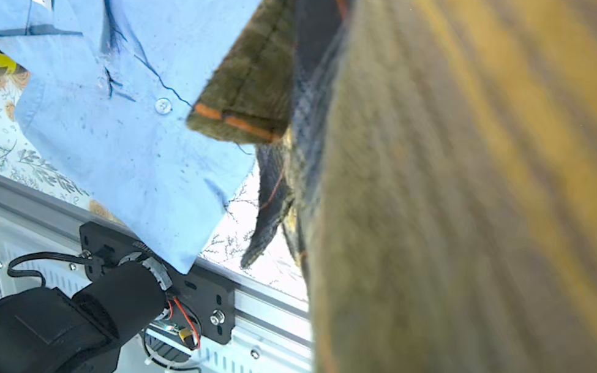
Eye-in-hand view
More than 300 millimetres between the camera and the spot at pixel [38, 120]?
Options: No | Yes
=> Yes
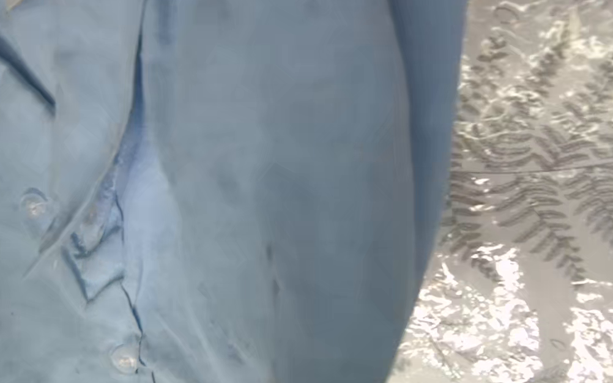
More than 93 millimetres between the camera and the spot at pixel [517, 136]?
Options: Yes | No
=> Yes
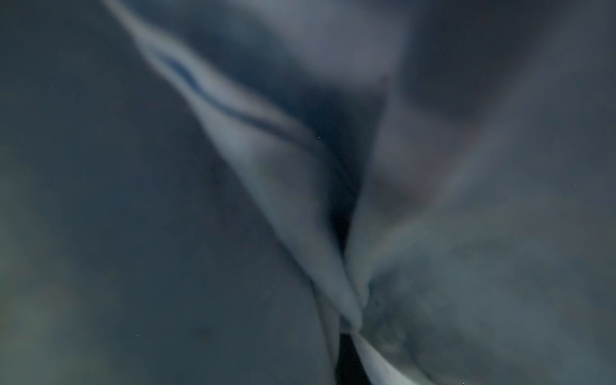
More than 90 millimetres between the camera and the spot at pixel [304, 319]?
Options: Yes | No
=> No
